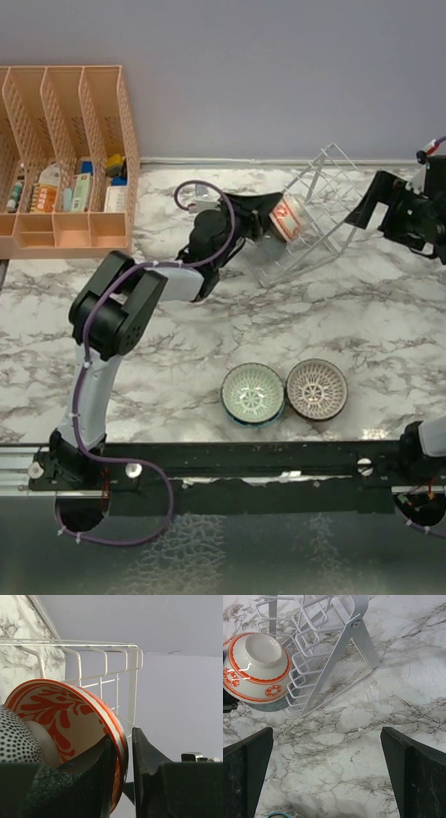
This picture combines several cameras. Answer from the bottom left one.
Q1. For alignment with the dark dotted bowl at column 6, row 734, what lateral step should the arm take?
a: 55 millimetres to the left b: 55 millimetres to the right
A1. a

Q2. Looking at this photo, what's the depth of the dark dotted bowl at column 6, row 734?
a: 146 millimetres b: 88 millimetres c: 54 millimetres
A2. b

